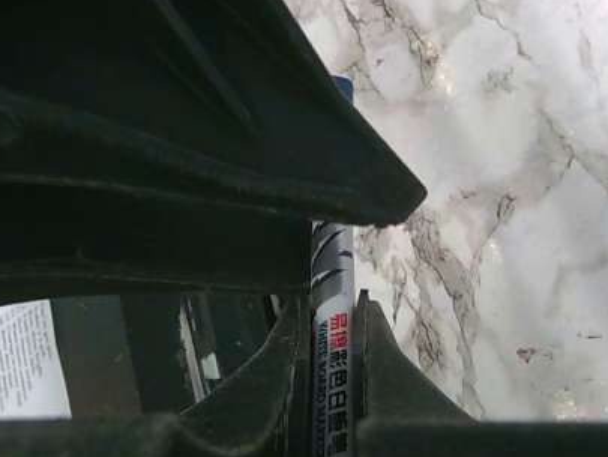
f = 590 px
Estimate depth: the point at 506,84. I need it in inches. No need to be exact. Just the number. 11
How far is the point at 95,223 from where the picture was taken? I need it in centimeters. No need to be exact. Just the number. 14
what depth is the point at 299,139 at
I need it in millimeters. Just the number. 113
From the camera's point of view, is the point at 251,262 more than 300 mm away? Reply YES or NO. NO
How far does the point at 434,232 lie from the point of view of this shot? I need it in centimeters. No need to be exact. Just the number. 29
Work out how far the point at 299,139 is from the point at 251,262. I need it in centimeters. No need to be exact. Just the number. 4
